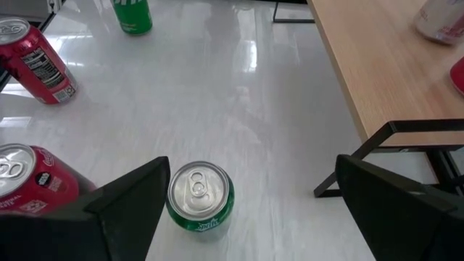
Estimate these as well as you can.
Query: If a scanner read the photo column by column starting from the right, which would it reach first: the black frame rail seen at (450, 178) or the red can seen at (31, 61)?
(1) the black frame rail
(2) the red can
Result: 1
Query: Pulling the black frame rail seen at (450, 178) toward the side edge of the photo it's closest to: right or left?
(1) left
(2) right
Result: 2
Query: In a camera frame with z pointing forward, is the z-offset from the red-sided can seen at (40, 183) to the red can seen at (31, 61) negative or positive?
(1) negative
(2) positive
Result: 2
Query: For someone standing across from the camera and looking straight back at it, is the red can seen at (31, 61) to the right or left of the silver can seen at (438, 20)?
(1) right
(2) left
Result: 1
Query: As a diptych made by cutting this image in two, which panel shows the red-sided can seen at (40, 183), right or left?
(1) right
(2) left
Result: 2
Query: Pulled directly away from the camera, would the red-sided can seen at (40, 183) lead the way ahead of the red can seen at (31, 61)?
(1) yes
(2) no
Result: 2
